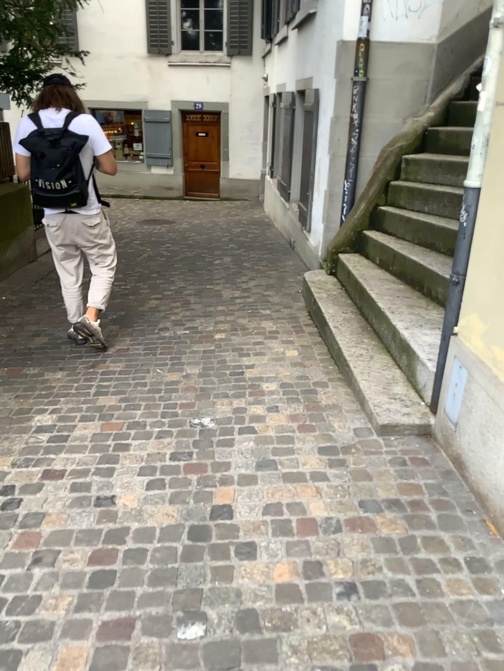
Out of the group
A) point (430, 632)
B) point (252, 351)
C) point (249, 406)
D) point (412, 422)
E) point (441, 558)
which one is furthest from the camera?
point (252, 351)

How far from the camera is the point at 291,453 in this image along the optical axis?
8.36 feet

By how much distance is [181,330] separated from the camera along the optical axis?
4.20 meters

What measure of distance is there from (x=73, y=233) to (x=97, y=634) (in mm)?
2628

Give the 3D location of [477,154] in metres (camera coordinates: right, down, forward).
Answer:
(0.92, -0.70, 2.25)

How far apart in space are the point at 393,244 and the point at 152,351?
2.07 metres

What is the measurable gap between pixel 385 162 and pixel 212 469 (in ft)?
11.0

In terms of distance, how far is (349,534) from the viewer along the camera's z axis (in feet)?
6.61

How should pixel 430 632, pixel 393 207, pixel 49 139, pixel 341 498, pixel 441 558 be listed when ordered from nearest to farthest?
pixel 430 632 → pixel 441 558 → pixel 341 498 → pixel 49 139 → pixel 393 207

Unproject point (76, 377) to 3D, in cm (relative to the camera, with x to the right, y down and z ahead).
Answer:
(-107, 30, 341)

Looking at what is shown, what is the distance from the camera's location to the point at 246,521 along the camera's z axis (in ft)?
6.90

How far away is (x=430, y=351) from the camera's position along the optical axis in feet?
9.57

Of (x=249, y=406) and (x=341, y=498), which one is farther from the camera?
(x=249, y=406)

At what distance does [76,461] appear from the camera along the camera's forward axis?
8.29 ft

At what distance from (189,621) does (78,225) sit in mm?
2675

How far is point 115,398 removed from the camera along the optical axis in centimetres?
313

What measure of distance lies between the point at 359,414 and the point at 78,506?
56.7 inches

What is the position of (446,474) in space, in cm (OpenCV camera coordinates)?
(82, 62, 234)

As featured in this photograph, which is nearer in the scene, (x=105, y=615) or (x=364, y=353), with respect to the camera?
(x=105, y=615)

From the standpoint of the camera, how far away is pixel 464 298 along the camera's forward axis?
2393 mm

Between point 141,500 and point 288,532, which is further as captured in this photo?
point 141,500

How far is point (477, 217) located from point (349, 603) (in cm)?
153

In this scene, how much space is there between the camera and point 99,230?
147 inches
